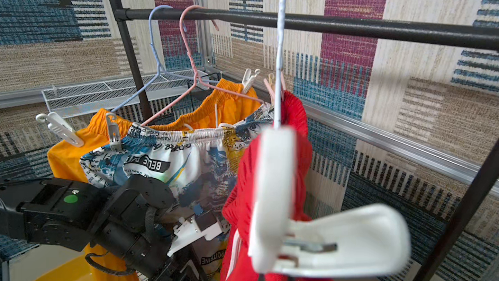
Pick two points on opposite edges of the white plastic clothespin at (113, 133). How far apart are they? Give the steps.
Real size ≈ 5.9 cm
Opposite edges: (111, 112), (116, 150)
Apparent size = √((116 - 111)² + (150 - 112)²) = 38 px
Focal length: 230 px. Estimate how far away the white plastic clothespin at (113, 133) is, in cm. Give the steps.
Depth = focal length · real size / apparent size = 230 · 5.9 / 38 = 35.7 cm
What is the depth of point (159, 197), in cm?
35.4
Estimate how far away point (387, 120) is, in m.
0.51
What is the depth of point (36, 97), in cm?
59.5
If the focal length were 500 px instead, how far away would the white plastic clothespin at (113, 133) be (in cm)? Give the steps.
Depth = focal length · real size / apparent size = 500 · 5.9 / 38 = 77.6 cm
